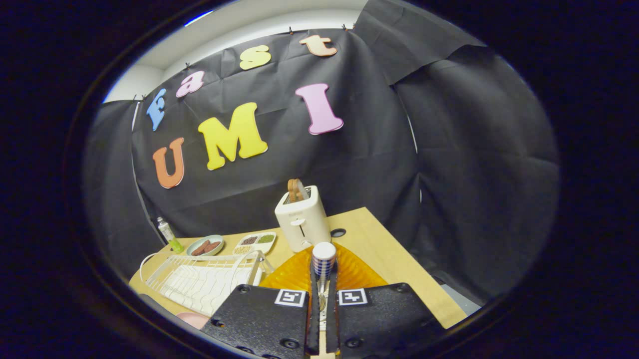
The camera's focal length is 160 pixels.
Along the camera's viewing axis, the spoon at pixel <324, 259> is 86mm out.
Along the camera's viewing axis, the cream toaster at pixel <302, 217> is 386mm out.
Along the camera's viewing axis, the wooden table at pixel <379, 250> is 339mm out.
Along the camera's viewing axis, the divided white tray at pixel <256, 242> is 511mm out.
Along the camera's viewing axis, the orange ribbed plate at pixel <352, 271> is 89mm out.
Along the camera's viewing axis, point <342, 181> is 715mm out.
